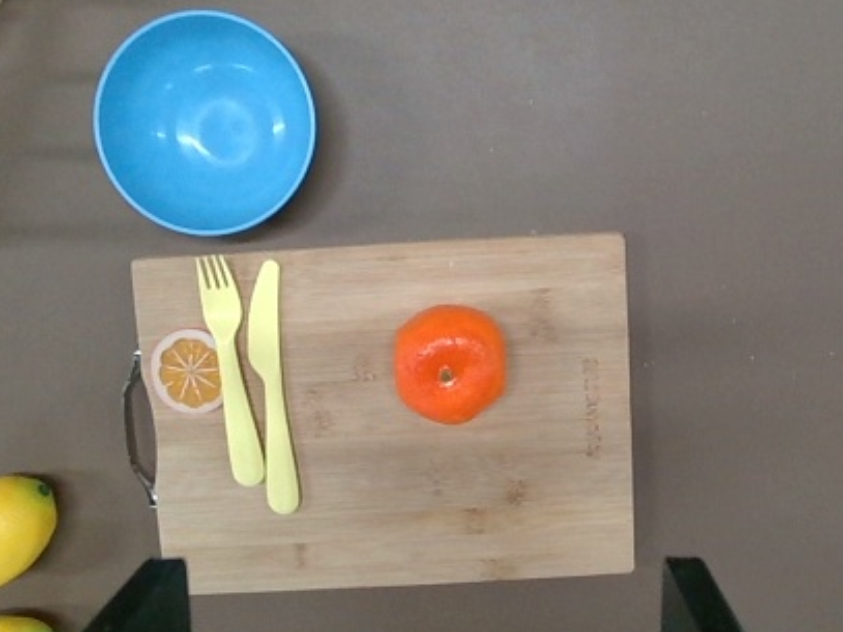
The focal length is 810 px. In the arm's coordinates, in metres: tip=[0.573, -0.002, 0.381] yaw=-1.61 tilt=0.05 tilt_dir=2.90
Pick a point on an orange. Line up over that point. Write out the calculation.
Orange: at (452, 345)
Where the gripper would land: (469, 286)
Gap right in the image ≈ -0.010 m
Gap up in the image ≈ -0.026 m
Image right, in the arm's axes = (cos(yaw), sin(yaw)) = (cos(-1.61), sin(-1.61)) = (-0.039, -0.999)
Image up, in the arm's axes = (-sin(yaw), cos(yaw)) = (0.999, -0.039)
Move = gap right × image right + gap up × image up = -0.010 × (-0.039, -0.999) + (-0.026) × (0.999, -0.039) = (-0.026, 0.011) m
Target = tip + move = (0.573, -0.002) + (-0.026, 0.011) = (0.547, 0.009) m
Distance to move = √((-0.026)² + 0.011²) = 0.028 m
Already lined up (within 0.02 m)? 0.028 ≥ 0.02, so no
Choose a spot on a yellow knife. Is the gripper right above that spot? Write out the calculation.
Yellow knife: at (262, 320)
Where the gripper would land: (469, 286)
Gap right in the image ≈ -0.139 m
Gap up in the image ≈ -0.019 m
Image right, in the arm's axes = (cos(yaw), sin(yaw)) = (cos(-1.61), sin(-1.61)) = (-0.039, -0.999)
Image up, in the arm's axes = (-sin(yaw), cos(yaw)) = (0.999, -0.039)
Move = gap right × image right + gap up × image up = -0.139 × (-0.039, -0.999) + (-0.019) × (0.999, -0.039) = (-0.014, 0.140) m
Target = tip + move = (0.573, -0.002) + (-0.014, 0.140) = (0.559, 0.138) m
Distance to move = √((-0.014)² + 0.140²) = 0.141 m
Lined up (within 0.02 m)? 0.141 ≥ 0.02, so no
